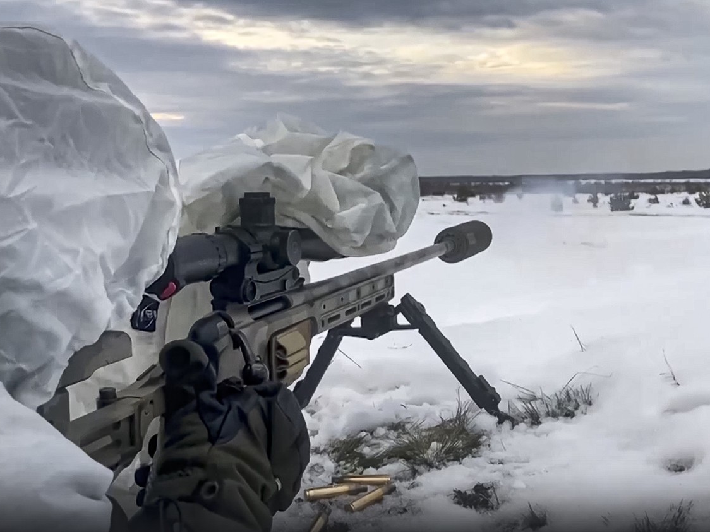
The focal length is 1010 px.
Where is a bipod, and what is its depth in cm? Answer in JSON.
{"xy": [387, 325], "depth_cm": 150.2}
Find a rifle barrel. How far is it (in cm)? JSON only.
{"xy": [441, 249], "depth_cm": 154.3}
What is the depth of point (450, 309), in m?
2.025
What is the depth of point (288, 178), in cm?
117.8
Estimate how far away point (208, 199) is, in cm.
116.0
